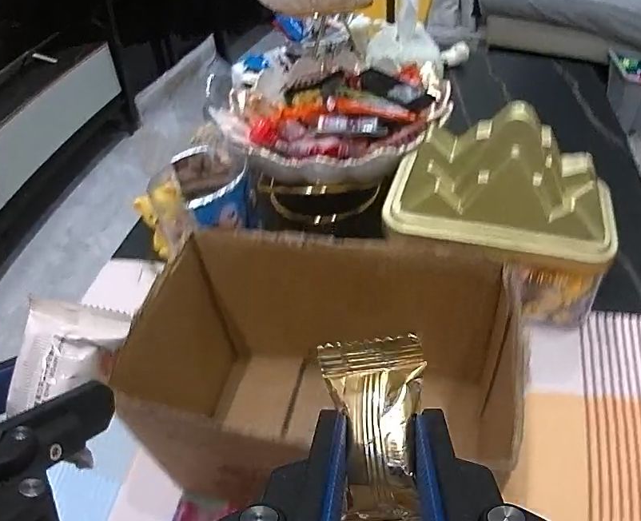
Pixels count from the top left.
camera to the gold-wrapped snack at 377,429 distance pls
11.5 centimetres.
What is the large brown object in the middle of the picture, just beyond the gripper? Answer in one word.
Box
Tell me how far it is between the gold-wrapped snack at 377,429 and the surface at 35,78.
173.2 centimetres.
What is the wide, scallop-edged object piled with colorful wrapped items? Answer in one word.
Bowl
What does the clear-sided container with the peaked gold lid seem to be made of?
Plastic
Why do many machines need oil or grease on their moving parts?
It reduces friction so the parts wear less and stay cooler.
